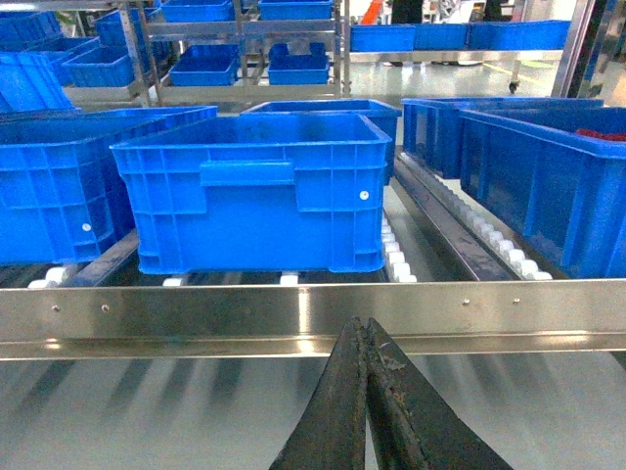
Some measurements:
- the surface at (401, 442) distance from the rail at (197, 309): 41.6 cm
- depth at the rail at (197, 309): 44.9 cm
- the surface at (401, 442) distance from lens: 6.6 cm
